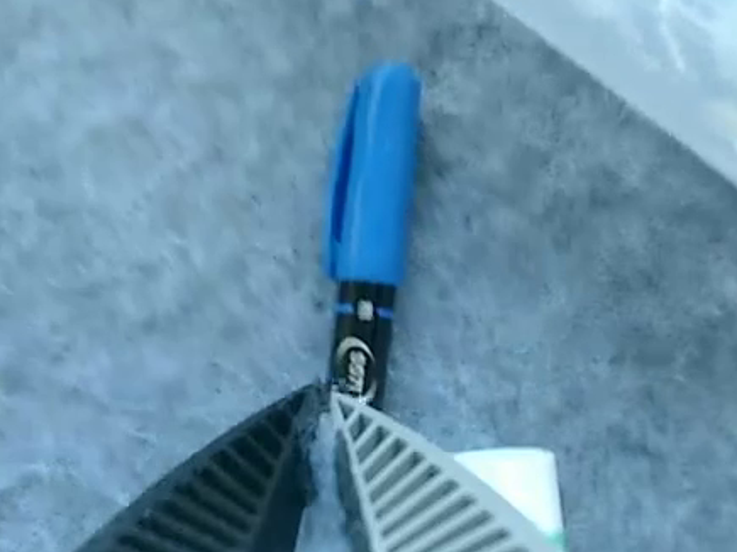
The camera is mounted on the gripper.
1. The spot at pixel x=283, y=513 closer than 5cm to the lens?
Nope
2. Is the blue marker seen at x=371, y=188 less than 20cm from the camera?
Yep
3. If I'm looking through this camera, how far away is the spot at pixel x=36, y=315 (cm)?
Roughly 15.3cm.
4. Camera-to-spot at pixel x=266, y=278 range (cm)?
Estimated at 14.8cm.
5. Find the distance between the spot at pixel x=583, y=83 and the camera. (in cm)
Roughly 14.7cm from the viewpoint.
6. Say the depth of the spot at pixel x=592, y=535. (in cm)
Estimated at 13.7cm.
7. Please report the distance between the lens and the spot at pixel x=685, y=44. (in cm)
It's roughly 14.4cm from the lens.
